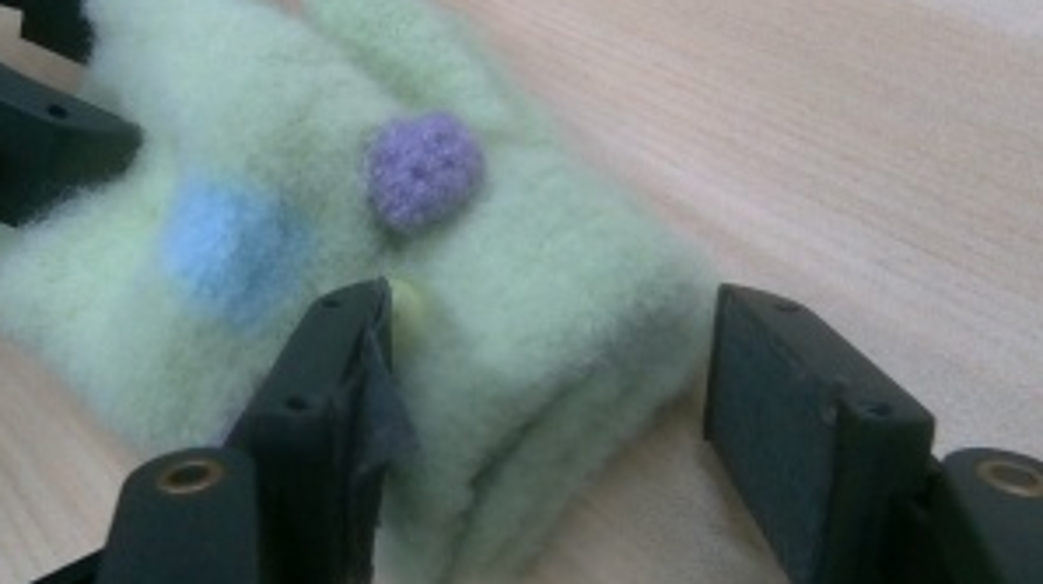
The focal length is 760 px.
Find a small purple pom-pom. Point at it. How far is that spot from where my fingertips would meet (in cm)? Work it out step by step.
Where the fingertips would meet: pixel (541, 348), depth ≈ 11.2 cm
Small purple pom-pom: pixel (425, 148), depth ≈ 9.5 cm
Forward = object depth − fingertip depth = 9.5 − 11.2 = -1.7 cm
Right of the fingertips ≈ -1.6 cm
Down from the fingertips ≈ -2.6 cm
Total distance = √(forward² + right² + down²) = √((-1.7)² + (-1.6)² + (-2.6)²) = 3.5 cm
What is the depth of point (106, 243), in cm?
10.4
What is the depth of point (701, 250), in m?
0.13
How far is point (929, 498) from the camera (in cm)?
6.8
